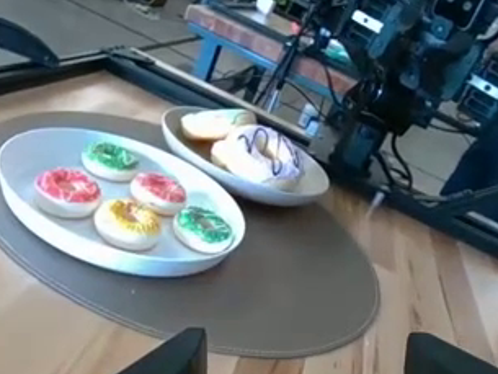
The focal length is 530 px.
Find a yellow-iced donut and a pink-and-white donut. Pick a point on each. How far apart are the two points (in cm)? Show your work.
Yellow-iced donut: at (126, 221), depth ≈ 40.1 cm
Pink-and-white donut: at (67, 188), depth ≈ 40.0 cm
Difference across the image ≈ 5.1 cm
Depth difference = 40.1 - 40.0 = 0.1 cm
Straight-line distance = √(difference across the image² + depth difference²) = √(5.1² + 0.1²) = 5.1 cm
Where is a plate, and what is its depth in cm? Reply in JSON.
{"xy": [43, 149], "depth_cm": 44.8}
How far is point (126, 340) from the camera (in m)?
0.328
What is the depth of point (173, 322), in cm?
35.7
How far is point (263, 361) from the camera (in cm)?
36.5
